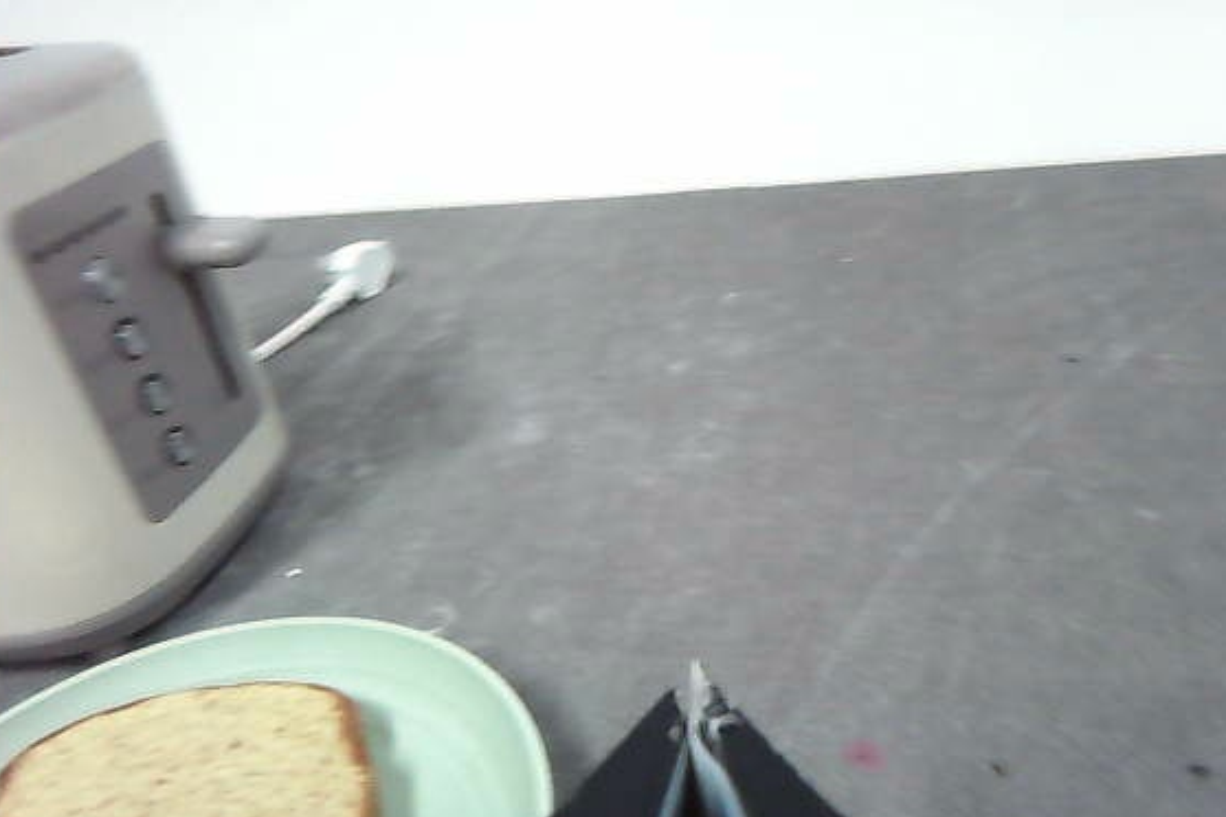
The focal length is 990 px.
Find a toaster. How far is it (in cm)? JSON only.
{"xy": [128, 427], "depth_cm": 34.1}
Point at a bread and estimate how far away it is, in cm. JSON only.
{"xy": [181, 802], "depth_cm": 27.5}
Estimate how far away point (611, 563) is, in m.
0.377
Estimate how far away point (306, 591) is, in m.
0.388
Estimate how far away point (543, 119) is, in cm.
73.6
